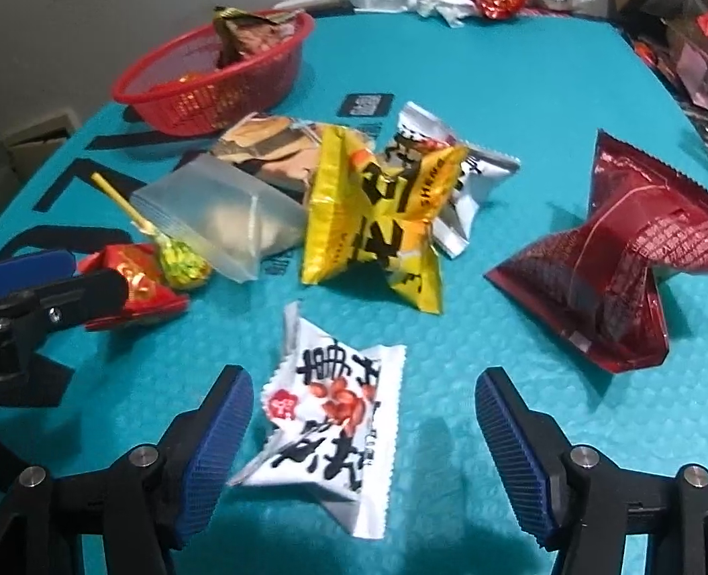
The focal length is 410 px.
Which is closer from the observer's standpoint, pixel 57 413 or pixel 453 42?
pixel 57 413

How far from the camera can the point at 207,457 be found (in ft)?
0.271

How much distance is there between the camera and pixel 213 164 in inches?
7.56

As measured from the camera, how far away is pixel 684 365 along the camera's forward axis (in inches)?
5.25

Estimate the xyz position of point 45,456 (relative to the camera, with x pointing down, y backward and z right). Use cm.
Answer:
(8.8, -15.3, -15.6)

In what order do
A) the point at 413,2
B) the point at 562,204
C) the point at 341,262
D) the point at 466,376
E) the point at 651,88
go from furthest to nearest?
the point at 413,2 → the point at 651,88 → the point at 562,204 → the point at 341,262 → the point at 466,376

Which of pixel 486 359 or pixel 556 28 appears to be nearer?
pixel 486 359

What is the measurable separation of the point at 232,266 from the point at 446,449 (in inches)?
4.52

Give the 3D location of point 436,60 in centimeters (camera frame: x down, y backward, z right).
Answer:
(-20.1, -32.3, 7.3)

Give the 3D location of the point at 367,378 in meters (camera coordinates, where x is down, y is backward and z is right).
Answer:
(0.031, -0.139, 0.004)

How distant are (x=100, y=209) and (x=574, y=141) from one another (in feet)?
1.115

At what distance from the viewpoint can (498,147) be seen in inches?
9.30

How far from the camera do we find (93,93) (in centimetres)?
68.5

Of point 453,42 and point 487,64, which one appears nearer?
point 487,64

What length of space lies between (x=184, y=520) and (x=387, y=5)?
1.729 feet

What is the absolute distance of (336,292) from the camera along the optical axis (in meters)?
0.189

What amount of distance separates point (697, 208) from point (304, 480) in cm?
17.5

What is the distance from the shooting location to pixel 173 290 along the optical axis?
0.194 m

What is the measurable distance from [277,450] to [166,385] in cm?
8.1

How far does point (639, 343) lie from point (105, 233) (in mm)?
307

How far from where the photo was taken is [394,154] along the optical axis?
19.9 cm

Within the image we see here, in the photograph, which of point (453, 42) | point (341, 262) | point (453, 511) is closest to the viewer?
point (453, 511)

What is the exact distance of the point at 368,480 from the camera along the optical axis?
0.127 metres
